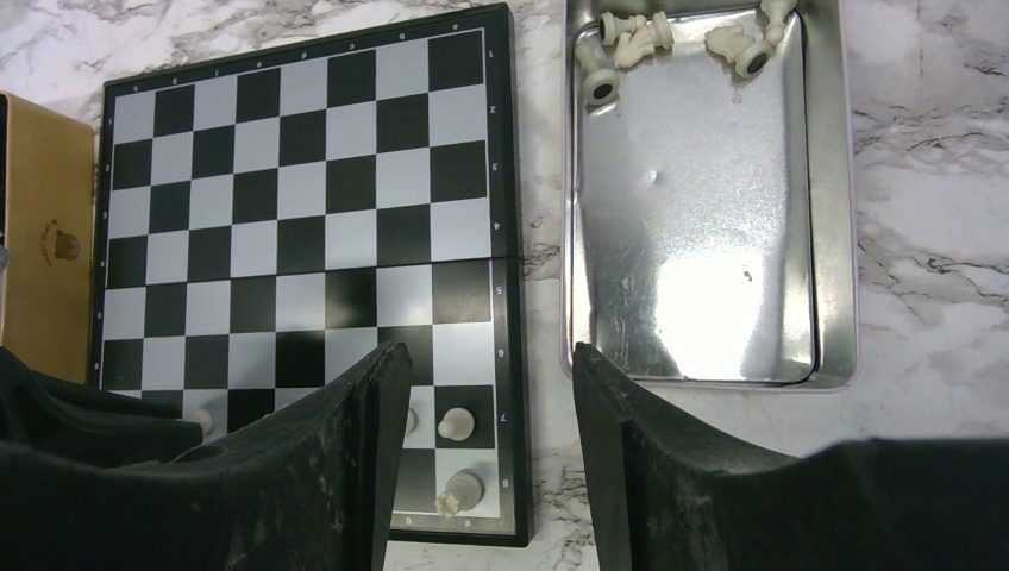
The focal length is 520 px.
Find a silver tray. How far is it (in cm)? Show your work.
Pixel: (709, 219)
Edges: (566, 194), (851, 194)
Size in the image = 851 - 566 = 285 px
True size ~ 13.2 cm
Distance from the camera = focal length * true size / size in the image = 520 * 13.2 / 285 = 24.1 cm
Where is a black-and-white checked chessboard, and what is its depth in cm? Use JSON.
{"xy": [309, 238], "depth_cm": 29.2}
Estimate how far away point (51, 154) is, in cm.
33.2
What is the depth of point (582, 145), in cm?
27.6
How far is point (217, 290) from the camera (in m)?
0.303
